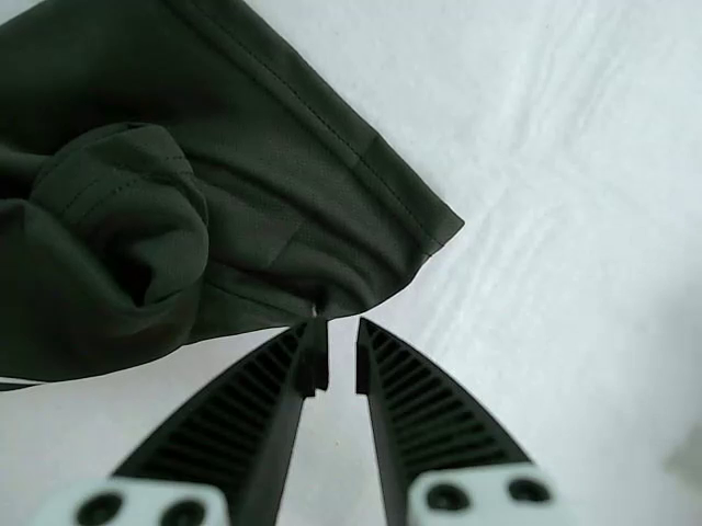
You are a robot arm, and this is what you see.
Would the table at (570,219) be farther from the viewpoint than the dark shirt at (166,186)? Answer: Yes
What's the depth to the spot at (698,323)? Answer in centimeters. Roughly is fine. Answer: 22
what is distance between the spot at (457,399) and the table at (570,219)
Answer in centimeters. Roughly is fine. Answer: 13
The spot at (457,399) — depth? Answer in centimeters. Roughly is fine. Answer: 10
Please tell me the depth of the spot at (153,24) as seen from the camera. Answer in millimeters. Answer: 162
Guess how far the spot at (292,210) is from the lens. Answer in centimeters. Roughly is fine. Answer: 19
